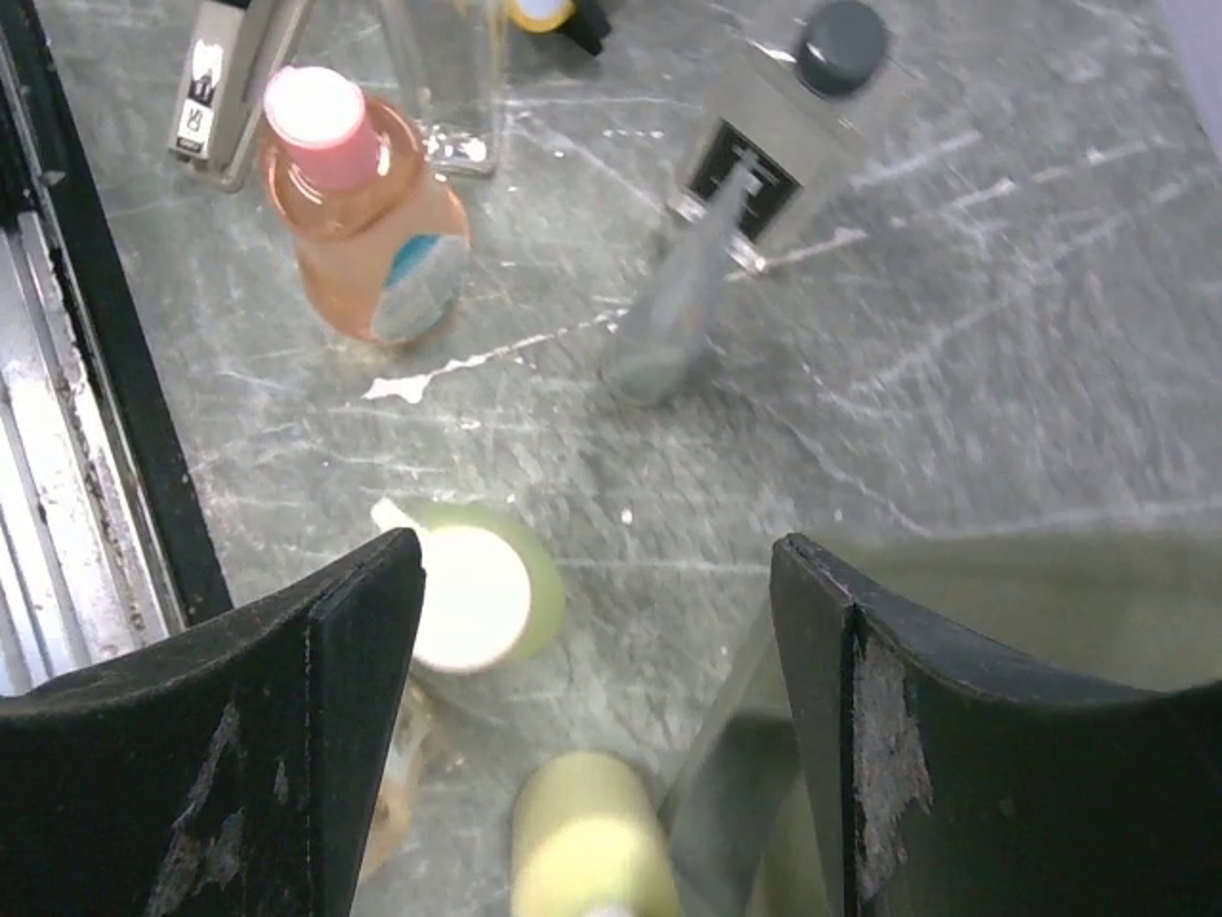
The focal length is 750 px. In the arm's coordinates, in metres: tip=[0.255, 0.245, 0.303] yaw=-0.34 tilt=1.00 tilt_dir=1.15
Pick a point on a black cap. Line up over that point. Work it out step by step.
Black cap: pixel (842, 46)
Going straight down, the gripper lands at: (560, 538)
Gap right in the picture ~ 0.103 m
Gap up in the picture ~ 0.192 m
Picture right, in the arm's axes = (cos(yaw), sin(yaw)) = (cos(-0.34), sin(-0.34)) = (0.943, -0.333)
Picture up, in the arm's axes = (-sin(yaw), cos(yaw)) = (0.333, 0.943)
Move = gap right * picture right + gap up * picture up = 0.103 * (0.943, -0.333) + 0.192 * (0.333, 0.943) = (0.161, 0.147) m
Target = tip + move = (0.255, 0.245) + (0.161, 0.147) = (0.416, 0.392) m
Distance to move = sqrt(0.161**2 + 0.147**2) = 0.218 m
Lined up to begin with (within 0.02 m)? 0.218 >= 0.02, so no
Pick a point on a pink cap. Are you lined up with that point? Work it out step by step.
Pink cap: pixel (312, 104)
Going straight down, the gripper lands at: (560, 538)
Gap right in the picture ~ -0.089 m
Gap up in the picture ~ 0.138 m
Picture right, in the arm's axes = (cos(yaw), sin(yaw)) = (cos(-0.34), sin(-0.34)) = (0.943, -0.333)
Picture up, in the arm's axes = (-sin(yaw), cos(yaw)) = (0.333, 0.943)
Move = gap right * picture right + gap up * picture up = -0.089 * (0.943, -0.333) + 0.138 * (0.333, 0.943) = (-0.038, 0.160) m
Target = tip + move = (0.255, 0.245) + (-0.038, 0.160) = (0.217, 0.405) m
Distance to move = sqrt((-0.038)**2 + 0.160**2) = 0.164 m
Lined up (within 0.02 m)? 0.164 >= 0.02, so no
